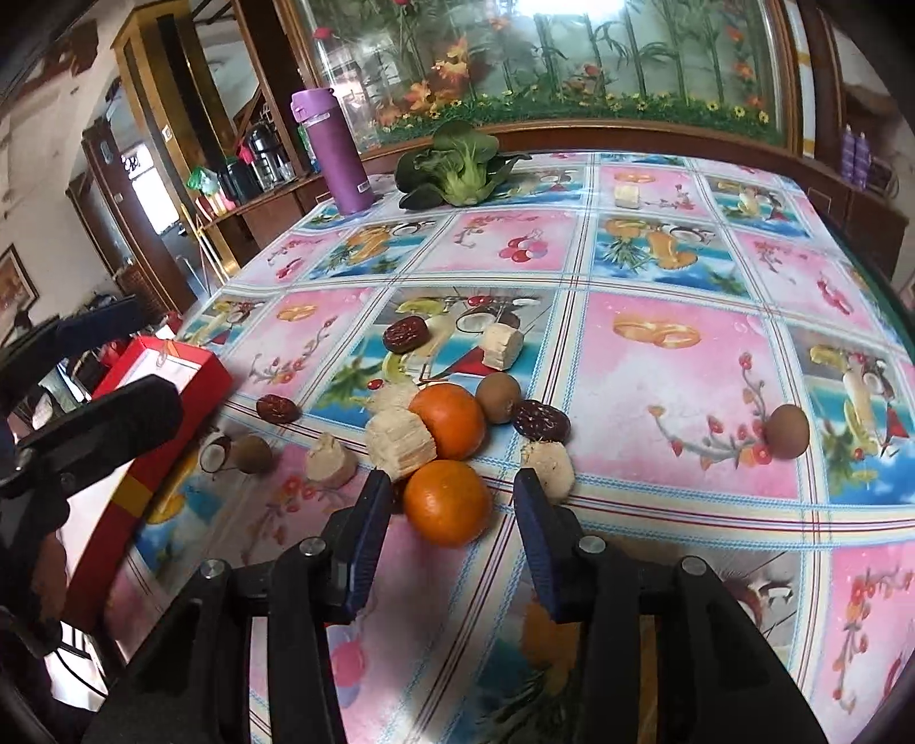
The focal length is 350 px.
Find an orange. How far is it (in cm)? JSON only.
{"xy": [446, 499], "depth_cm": 11.6}
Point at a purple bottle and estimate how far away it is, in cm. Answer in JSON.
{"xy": [315, 109], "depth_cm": 35.7}
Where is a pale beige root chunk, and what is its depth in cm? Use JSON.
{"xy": [398, 440], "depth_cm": 12.9}
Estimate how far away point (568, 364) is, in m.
0.180
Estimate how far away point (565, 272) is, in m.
0.235
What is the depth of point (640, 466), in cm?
13.2
